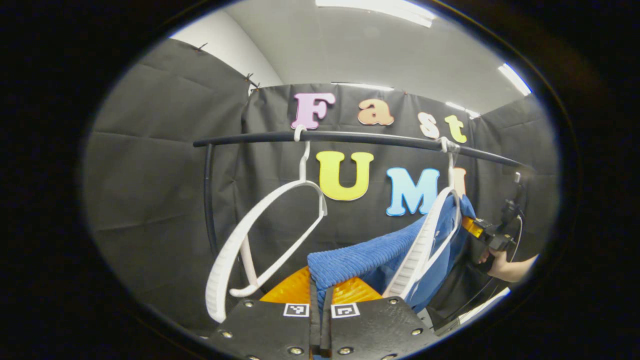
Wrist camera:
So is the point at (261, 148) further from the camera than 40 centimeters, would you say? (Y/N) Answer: Y.
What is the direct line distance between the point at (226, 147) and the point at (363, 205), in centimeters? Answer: ~88.8 centimeters.
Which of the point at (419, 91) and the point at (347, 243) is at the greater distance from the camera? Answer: The point at (419, 91).
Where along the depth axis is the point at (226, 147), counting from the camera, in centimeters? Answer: ~80.7 centimeters.
